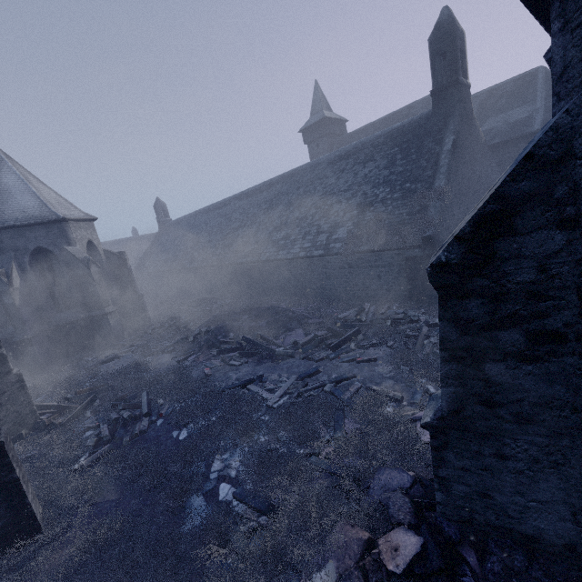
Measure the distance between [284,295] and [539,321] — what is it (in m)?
17.2

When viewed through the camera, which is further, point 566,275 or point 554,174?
point 566,275

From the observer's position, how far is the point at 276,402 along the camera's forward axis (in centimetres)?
803

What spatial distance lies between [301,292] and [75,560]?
48.7 ft

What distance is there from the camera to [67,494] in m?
6.16

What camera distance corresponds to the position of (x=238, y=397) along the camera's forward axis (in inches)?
329

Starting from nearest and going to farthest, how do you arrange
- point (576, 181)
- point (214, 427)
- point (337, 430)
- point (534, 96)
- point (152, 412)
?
point (576, 181), point (337, 430), point (214, 427), point (152, 412), point (534, 96)

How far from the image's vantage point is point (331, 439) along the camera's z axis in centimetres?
615

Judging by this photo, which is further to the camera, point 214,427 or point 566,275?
point 214,427

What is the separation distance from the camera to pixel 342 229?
15758 millimetres

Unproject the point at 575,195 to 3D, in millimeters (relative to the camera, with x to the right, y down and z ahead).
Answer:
(2222, -750, 2275)

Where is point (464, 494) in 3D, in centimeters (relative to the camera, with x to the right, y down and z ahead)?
(206, 242, 347)

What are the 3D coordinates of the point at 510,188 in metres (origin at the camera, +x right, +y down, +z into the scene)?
(1.84, -0.86, 2.44)

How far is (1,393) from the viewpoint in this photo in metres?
8.52

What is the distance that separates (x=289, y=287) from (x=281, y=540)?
1517 centimetres

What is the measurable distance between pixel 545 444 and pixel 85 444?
32.8 ft

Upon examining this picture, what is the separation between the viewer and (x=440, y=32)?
13977 mm

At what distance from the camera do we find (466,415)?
3180 mm

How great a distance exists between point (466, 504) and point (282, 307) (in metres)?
13.0

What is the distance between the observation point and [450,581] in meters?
3.31

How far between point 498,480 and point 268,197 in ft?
79.2

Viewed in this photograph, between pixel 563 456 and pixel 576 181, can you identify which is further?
pixel 563 456

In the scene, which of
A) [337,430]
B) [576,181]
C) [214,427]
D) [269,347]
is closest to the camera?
[576,181]
